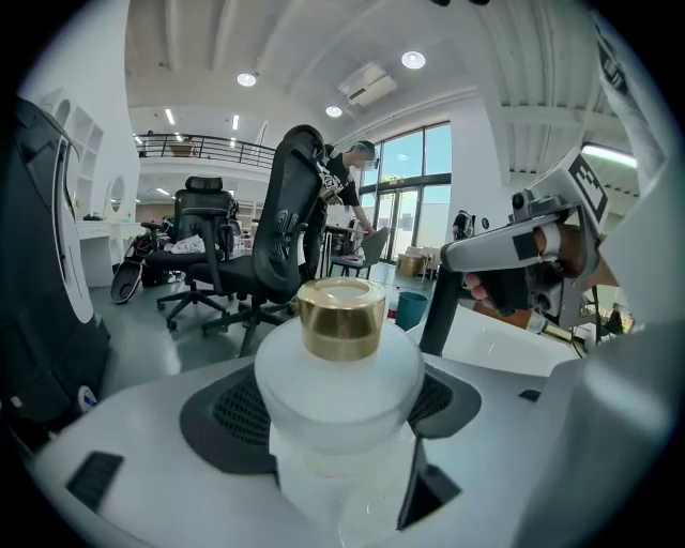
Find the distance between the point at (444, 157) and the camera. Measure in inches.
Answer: It's about 122.6 inches away.
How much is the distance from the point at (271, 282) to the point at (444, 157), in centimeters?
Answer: I'd say 487.0 centimeters.
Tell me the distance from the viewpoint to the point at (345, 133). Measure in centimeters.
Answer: About 473.7 centimeters from the camera.
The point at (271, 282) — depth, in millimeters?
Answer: The point at (271, 282) sits about 632 millimeters away.
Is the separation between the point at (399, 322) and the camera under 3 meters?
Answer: yes
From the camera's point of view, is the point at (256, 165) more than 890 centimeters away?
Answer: no
